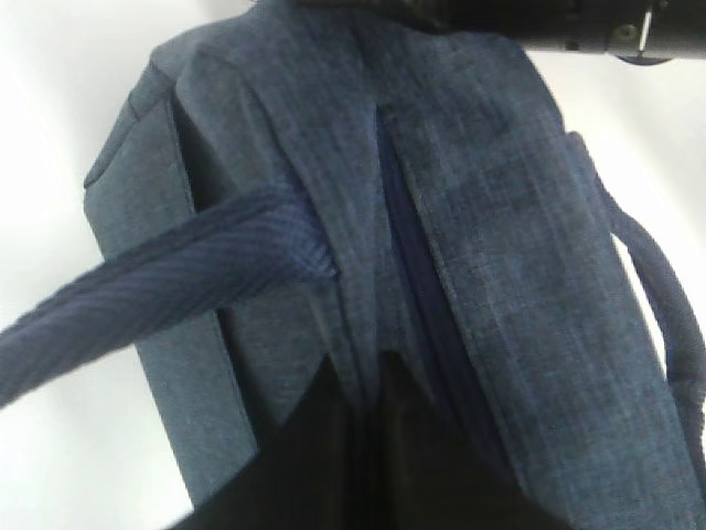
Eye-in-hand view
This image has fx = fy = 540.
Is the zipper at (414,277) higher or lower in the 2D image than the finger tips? higher
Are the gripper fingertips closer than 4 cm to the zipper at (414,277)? yep
